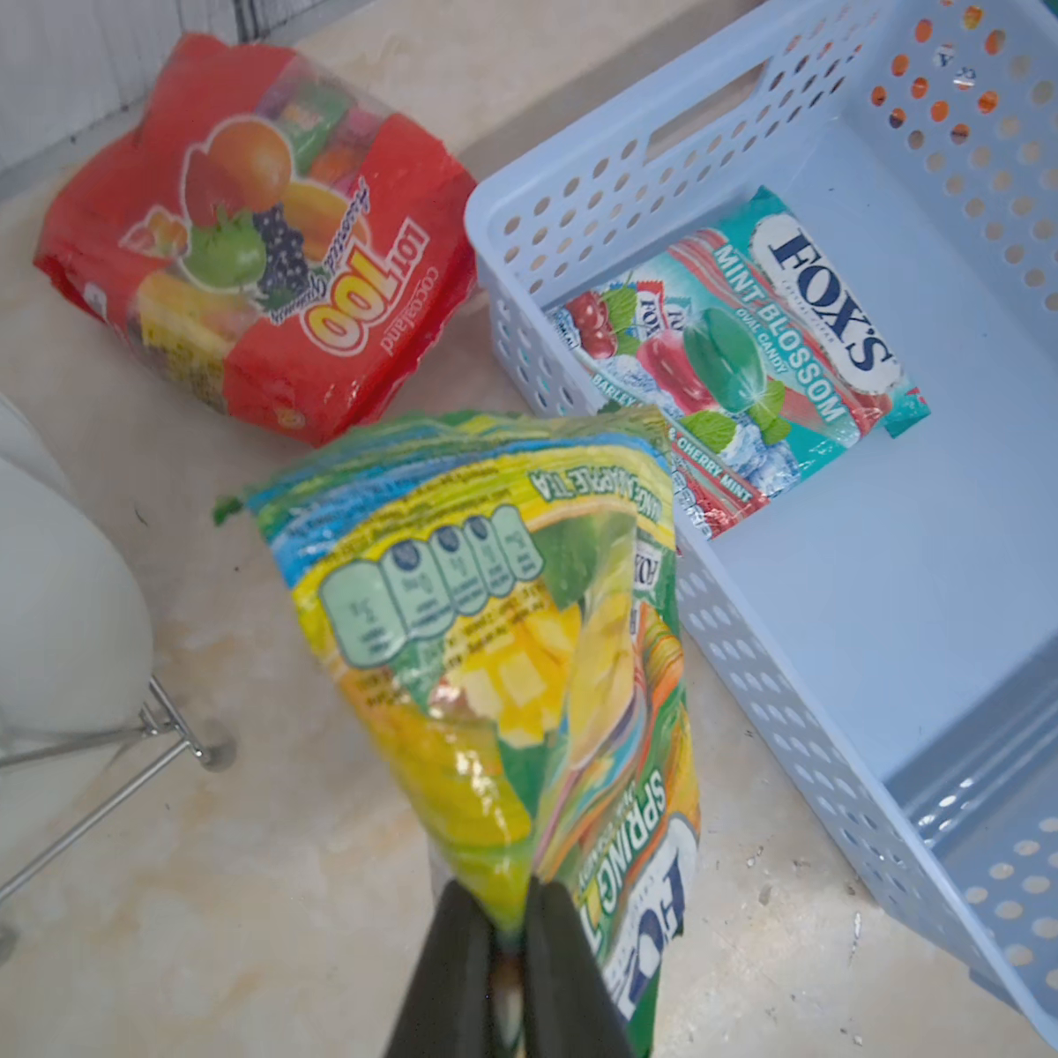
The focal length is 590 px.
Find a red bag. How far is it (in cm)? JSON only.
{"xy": [258, 236], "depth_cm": 24.4}
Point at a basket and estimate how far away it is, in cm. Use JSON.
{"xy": [1005, 629], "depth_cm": 26.9}
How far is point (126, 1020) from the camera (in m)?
0.236
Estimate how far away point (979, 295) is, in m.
0.297
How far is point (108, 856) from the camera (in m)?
0.247
